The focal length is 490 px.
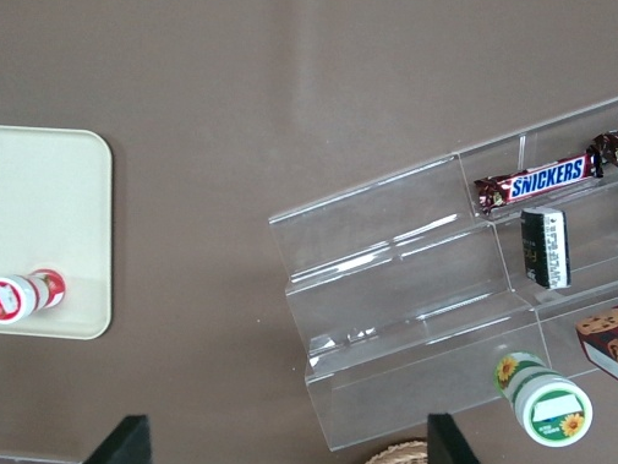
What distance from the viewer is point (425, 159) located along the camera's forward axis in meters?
0.57

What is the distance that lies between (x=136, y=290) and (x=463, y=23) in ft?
1.64

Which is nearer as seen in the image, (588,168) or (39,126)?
(588,168)

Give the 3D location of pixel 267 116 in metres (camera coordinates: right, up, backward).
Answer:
(-0.049, 0.136, -0.581)

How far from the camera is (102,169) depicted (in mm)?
601

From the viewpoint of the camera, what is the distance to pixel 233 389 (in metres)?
0.62

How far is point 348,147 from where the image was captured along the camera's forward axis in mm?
577

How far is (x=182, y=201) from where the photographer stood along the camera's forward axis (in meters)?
0.60

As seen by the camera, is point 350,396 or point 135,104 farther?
point 135,104

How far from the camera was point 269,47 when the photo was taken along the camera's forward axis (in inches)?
22.52

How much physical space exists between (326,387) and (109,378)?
11.38 inches

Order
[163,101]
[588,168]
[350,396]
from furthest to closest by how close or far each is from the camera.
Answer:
[163,101], [350,396], [588,168]

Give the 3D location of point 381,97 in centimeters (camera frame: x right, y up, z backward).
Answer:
(8.4, 15.6, -56.9)

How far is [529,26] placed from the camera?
553 millimetres

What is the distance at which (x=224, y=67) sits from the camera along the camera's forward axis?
57.8 centimetres

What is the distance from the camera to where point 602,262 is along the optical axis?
55.8cm

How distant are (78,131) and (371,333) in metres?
0.43

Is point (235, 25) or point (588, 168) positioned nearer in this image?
point (588, 168)

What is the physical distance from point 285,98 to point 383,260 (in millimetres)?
223

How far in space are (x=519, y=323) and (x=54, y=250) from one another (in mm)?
550

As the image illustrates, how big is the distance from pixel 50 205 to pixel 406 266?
0.44m

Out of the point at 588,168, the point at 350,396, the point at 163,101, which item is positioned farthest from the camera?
the point at 163,101

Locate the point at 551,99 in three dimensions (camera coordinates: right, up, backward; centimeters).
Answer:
(27.8, 15.1, -55.8)
